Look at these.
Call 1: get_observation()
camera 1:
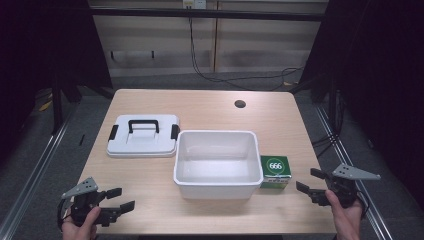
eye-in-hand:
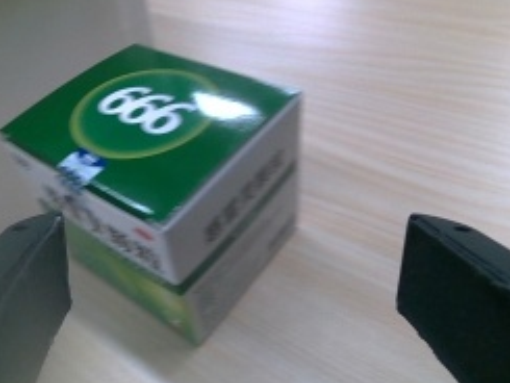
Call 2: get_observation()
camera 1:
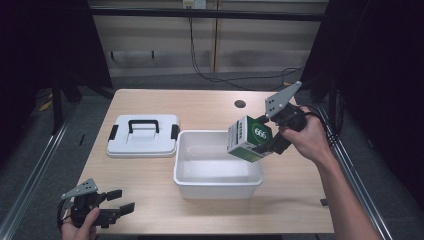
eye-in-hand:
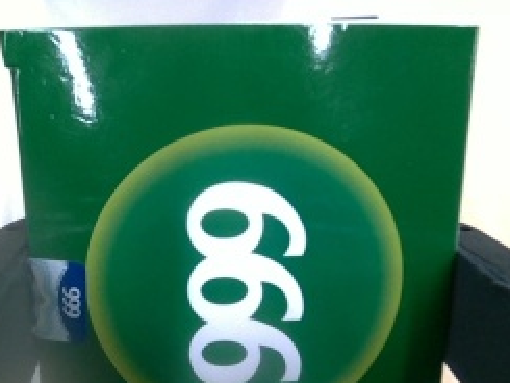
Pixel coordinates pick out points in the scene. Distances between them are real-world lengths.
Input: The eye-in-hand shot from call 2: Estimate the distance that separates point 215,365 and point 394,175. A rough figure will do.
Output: 0.04m
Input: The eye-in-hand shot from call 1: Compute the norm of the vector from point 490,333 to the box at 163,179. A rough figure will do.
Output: 0.09m
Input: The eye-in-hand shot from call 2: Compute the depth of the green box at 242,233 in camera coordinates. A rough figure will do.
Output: 0.07m
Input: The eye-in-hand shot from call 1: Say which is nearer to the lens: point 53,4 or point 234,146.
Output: Point 234,146
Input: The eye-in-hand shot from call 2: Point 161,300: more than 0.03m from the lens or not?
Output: Yes
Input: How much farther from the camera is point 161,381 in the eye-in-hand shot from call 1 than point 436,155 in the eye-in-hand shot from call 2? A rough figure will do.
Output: 0.09m
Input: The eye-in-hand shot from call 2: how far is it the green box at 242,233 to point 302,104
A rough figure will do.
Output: 0.02m
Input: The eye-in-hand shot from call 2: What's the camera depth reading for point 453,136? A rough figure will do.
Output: 0.08m
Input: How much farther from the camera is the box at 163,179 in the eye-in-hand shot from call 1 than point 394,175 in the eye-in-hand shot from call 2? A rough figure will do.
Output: 0.06m
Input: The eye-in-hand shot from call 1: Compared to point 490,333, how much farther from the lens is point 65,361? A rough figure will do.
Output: 0.09m
